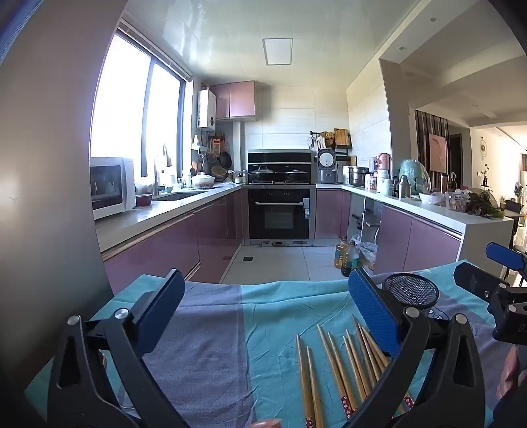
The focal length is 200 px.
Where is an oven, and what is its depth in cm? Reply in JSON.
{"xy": [280, 214], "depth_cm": 264.9}
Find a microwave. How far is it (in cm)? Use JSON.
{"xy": [112, 184], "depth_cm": 70.0}
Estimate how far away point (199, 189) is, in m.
2.014
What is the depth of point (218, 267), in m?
1.691
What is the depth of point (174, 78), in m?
1.945
